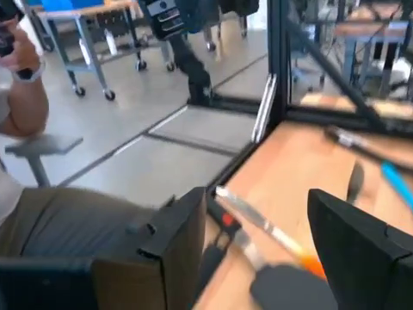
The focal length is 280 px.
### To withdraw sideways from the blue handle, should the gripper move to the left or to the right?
left

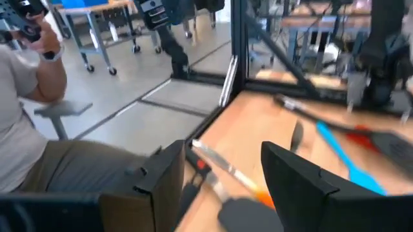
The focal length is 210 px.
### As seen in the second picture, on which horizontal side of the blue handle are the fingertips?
left

